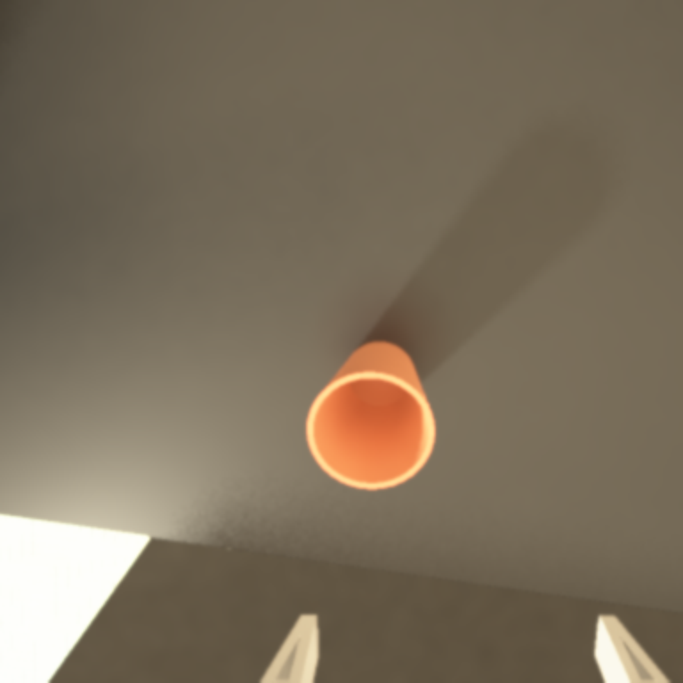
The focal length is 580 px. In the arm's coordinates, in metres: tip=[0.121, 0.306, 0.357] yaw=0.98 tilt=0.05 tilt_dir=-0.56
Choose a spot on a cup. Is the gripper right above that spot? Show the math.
Cup: at (372, 420)
Spot straight below the gripper: (425, 297)
Gap right in the image ≈ -0.038 m
Gap up in the image ≈ -0.086 m
Image right, in the arm's axes = (cos(yaw), sin(yaw)) = (cos(0.98), sin(0.98)) = (0.557, 0.830)
Image up, in the arm's axes = (-sin(yaw), cos(yaw)) = (-0.830, 0.557)
Move = gap right × image right + gap up × image up = -0.038 × (0.557, 0.830) + (-0.086) × (-0.830, 0.557) = (0.050, -0.079) m
Goal = tip + move = (0.121, 0.306) + (0.050, -0.079) = (0.171, 0.227) m
Length of the move = √(0.050² + (-0.079)²) = 0.093 m
Lined up (within 0.02 m)? 0.093 ≥ 0.02, so no
